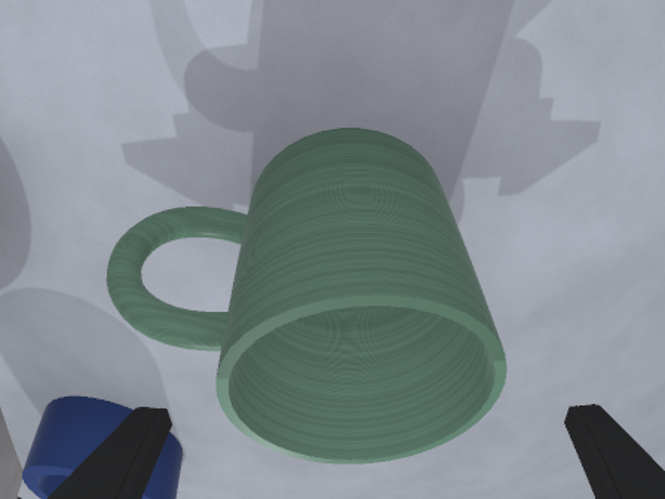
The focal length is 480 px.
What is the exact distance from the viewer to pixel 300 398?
0.147 m

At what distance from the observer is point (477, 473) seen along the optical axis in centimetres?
31.8

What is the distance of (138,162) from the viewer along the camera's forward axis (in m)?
0.160

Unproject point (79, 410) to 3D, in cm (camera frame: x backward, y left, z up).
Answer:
(-24.1, 14.6, -9.3)

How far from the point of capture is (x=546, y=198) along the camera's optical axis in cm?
17.2

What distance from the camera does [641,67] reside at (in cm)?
13.8

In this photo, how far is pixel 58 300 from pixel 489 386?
18.9 centimetres

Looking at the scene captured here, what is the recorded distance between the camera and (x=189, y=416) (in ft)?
0.848

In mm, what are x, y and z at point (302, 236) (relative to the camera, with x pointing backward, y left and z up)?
(-112, 7, 3)

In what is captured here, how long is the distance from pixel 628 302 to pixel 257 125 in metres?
0.196

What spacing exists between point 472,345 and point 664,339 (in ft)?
0.614

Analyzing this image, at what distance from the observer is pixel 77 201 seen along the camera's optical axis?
16.8cm

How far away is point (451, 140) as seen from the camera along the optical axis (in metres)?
0.157

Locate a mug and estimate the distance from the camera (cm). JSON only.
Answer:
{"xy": [322, 256], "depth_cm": 10.4}
